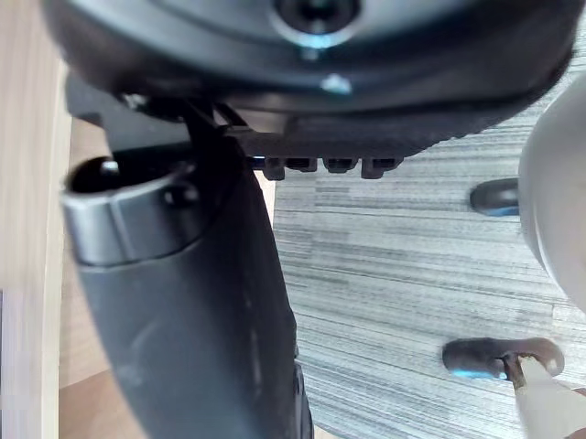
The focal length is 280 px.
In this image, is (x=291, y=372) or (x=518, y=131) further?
(x=518, y=131)

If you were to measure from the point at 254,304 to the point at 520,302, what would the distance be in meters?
0.608

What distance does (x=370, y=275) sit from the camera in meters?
0.626

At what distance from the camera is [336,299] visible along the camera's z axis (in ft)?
2.183

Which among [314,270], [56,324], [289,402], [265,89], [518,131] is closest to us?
[265,89]

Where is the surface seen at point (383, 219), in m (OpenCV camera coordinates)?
(0.187, -0.011, 0.611)

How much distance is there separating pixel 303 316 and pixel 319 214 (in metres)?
0.266

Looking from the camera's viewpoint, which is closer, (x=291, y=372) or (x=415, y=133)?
(x=415, y=133)

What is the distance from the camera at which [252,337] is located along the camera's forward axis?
0.070m

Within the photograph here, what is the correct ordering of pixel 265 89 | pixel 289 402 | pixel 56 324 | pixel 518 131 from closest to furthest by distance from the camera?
1. pixel 265 89
2. pixel 289 402
3. pixel 56 324
4. pixel 518 131

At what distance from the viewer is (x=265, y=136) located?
63 millimetres

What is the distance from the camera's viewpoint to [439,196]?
557mm

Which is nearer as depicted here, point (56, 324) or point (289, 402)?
point (289, 402)

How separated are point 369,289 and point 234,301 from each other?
0.605m

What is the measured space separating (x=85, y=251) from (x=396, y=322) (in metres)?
0.640

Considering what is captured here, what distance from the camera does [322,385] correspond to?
685 mm

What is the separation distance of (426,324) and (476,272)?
145mm

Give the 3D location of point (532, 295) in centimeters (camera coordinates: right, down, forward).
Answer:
(41.7, 12.8, 49.0)

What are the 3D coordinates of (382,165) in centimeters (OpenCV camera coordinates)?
(2.9, -2.0, 9.5)

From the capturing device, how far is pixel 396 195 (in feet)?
1.957

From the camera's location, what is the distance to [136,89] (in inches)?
1.83

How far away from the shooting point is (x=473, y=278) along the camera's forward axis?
20.91 inches

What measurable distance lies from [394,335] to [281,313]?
1.960 ft
